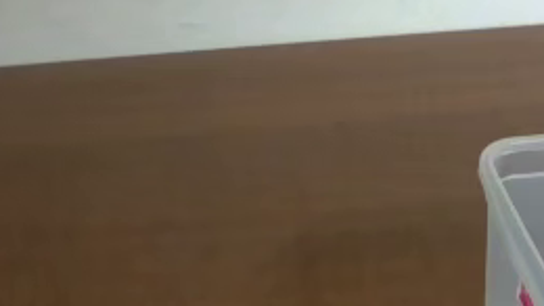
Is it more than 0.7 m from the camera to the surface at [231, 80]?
No.

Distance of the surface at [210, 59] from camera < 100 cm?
Yes.

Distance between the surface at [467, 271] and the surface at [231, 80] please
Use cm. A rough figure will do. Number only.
28

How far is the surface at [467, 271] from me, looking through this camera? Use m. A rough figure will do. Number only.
0.36

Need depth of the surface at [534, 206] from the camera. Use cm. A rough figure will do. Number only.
28

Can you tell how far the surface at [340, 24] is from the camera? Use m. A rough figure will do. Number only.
0.62

